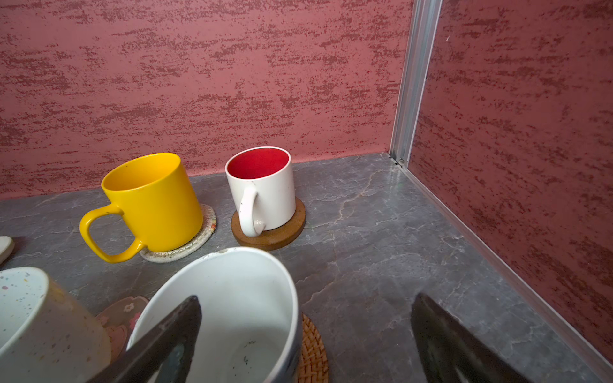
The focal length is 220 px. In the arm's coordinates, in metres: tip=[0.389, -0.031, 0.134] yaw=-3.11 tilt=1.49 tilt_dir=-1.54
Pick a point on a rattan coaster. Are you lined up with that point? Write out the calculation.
Rattan coaster: pixel (314, 361)
Going straight down, the gripper lands at: (302, 324)
Error right in the picture ≈ 0.001 m
Error up in the picture ≈ 0.027 m (as if seen from straight overhead; perspective puts the point's pixel below the landing spot)
Picture right, in the arm's axes = (cos(yaw), sin(yaw)) = (cos(-3.11), sin(-3.11)) = (-1.000, -0.032)
Picture up, in the arm's axes = (-sin(yaw), cos(yaw)) = (0.032, -1.000)
Move = error right × picture right + error up × picture up = 0.001 × (-1.000, -0.032) + 0.027 × (0.032, -1.000) = (0.000, -0.027) m
Target = tip + move = (0.389, -0.031) + (0.000, -0.027) = (0.389, -0.058) m
Distance to move = √(0.000² + (-0.027)²) = 0.027 m
Lined up (within 0.02 m)? 0.027 ≥ 0.02, so no
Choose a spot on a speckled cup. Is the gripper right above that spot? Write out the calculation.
Speckled cup: pixel (54, 341)
Going straight down, the gripper lands at: (302, 324)
Error right in the picture ≈ -0.161 m
Error up in the picture ≈ 0.016 m (as if seen from straight overhead; perspective puts the point's pixel below the landing spot)
Picture right, in the arm's axes = (cos(yaw), sin(yaw)) = (cos(-3.11), sin(-3.11)) = (-1.000, -0.032)
Picture up, in the arm's axes = (-sin(yaw), cos(yaw)) = (0.032, -1.000)
Move = error right × picture right + error up × picture up = -0.161 × (-1.000, -0.032) + 0.016 × (0.032, -1.000) = (0.162, -0.011) m
Target = tip + move = (0.389, -0.031) + (0.162, -0.011) = (0.551, -0.042) m
Distance to move = √(0.162² + (-0.011)²) = 0.162 m
Lined up (within 0.02 m)? 0.162 ≥ 0.02, so no
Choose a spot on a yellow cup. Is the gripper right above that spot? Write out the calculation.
Yellow cup: pixel (147, 188)
Going straight down, the gripper lands at: (302, 324)
Error right in the picture ≈ -0.161 m
Error up in the picture ≈ 0.139 m
Picture right, in the arm's axes = (cos(yaw), sin(yaw)) = (cos(-3.11), sin(-3.11)) = (-1.000, -0.032)
Picture up, in the arm's axes = (-sin(yaw), cos(yaw)) = (0.032, -1.000)
Move = error right × picture right + error up × picture up = -0.161 × (-1.000, -0.032) + 0.139 × (0.032, -1.000) = (0.165, -0.134) m
Target = tip + move = (0.389, -0.031) + (0.165, -0.134) = (0.554, -0.165) m
Distance to move = √(0.165² + (-0.134)²) = 0.213 m
Lined up (within 0.02 m)? 0.213 ≥ 0.02, so no
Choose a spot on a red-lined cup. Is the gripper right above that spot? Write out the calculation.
Red-lined cup: pixel (258, 170)
Going straight down, the gripper lands at: (302, 324)
Error right in the picture ≈ -0.065 m
Error up in the picture ≈ 0.227 m
Picture right, in the arm's axes = (cos(yaw), sin(yaw)) = (cos(-3.11), sin(-3.11)) = (-1.000, -0.032)
Picture up, in the arm's axes = (-sin(yaw), cos(yaw)) = (0.032, -1.000)
Move = error right × picture right + error up × picture up = -0.065 × (-1.000, -0.032) + 0.227 × (0.032, -1.000) = (0.072, -0.225) m
Target = tip + move = (0.389, -0.031) + (0.072, -0.225) = (0.461, -0.256) m
Distance to move = √(0.072² + (-0.225)²) = 0.236 m
Lined up (within 0.02 m)? 0.236 ≥ 0.02, so no
